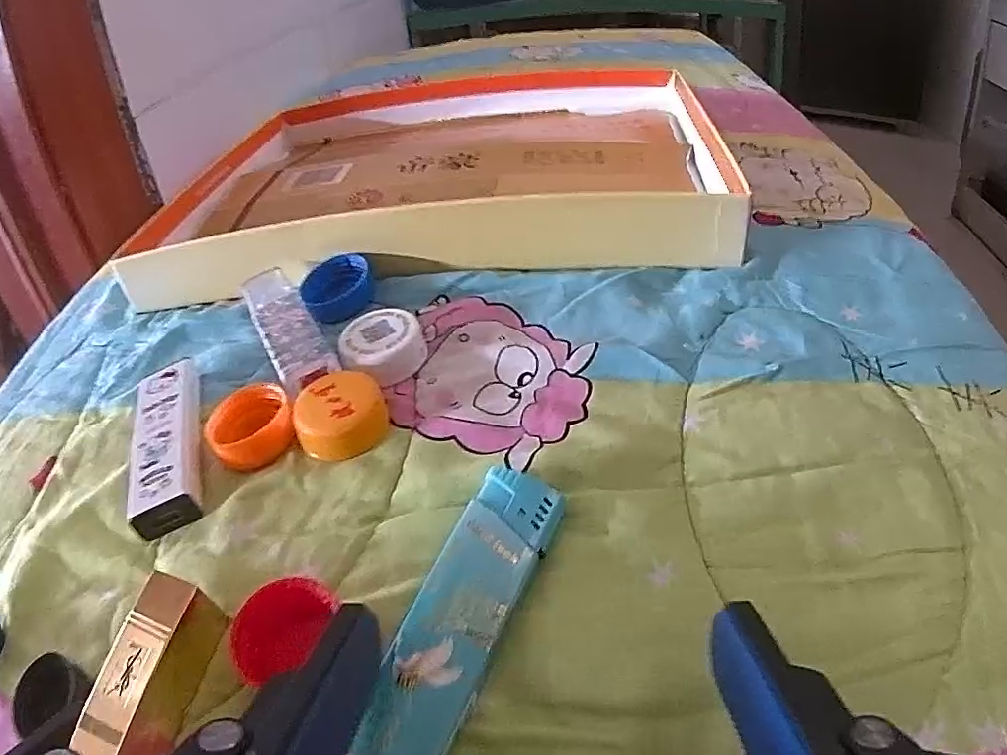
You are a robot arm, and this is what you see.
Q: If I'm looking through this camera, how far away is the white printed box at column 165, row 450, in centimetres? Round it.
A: Roughly 17 centimetres.
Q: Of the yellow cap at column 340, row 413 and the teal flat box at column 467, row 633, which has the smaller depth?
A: The teal flat box.
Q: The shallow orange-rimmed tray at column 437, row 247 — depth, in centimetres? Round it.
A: Roughly 23 centimetres.
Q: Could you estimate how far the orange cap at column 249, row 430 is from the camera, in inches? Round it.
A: Roughly 7 inches.
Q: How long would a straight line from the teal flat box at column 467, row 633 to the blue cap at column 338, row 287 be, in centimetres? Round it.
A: Roughly 17 centimetres.
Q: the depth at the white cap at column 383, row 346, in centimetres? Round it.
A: Roughly 19 centimetres.
